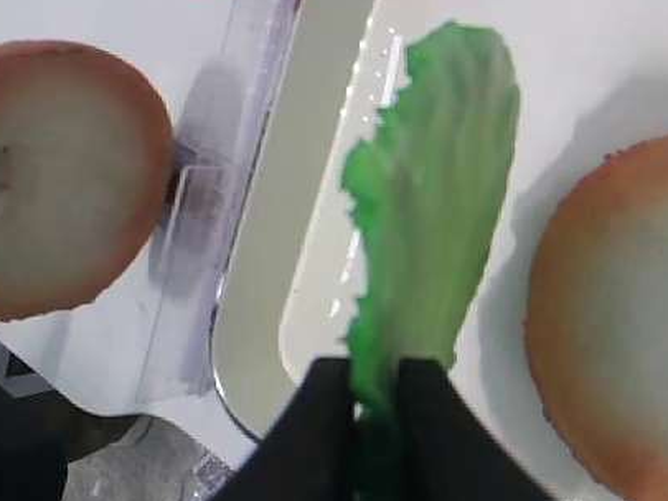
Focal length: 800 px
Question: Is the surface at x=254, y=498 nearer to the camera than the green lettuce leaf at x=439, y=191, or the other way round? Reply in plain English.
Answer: The surface at x=254, y=498 sits closer.

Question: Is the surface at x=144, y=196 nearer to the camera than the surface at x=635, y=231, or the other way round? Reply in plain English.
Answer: The surface at x=635, y=231 sits closer.

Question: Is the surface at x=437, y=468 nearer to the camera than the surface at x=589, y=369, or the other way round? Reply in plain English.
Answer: The surface at x=437, y=468 sits closer.

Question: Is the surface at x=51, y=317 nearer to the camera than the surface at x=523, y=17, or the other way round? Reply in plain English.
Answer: The surface at x=523, y=17 sits closer.

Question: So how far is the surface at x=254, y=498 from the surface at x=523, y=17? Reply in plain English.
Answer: It comes to 17.9 cm.

